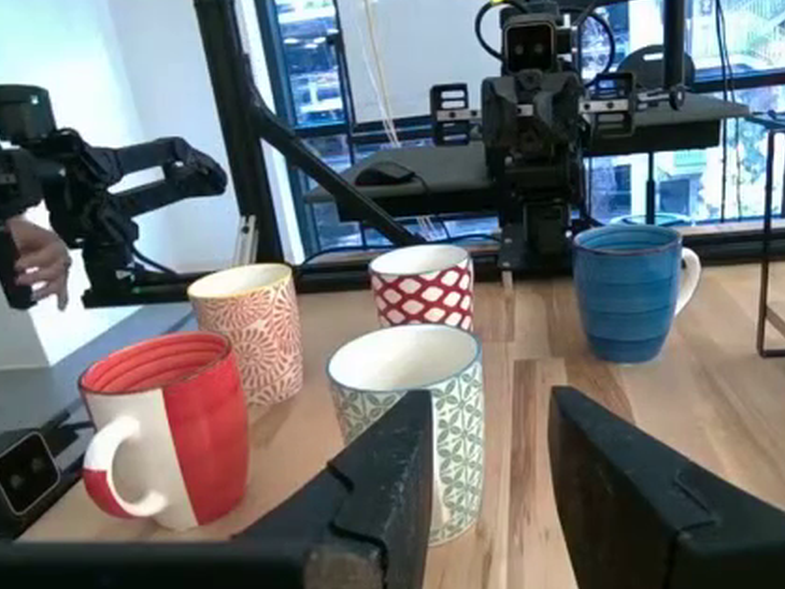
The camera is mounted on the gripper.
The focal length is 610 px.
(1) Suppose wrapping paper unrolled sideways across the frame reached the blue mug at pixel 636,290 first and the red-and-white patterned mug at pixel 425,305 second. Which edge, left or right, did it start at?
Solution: right
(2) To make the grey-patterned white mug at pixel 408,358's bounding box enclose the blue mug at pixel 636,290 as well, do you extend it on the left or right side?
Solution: right
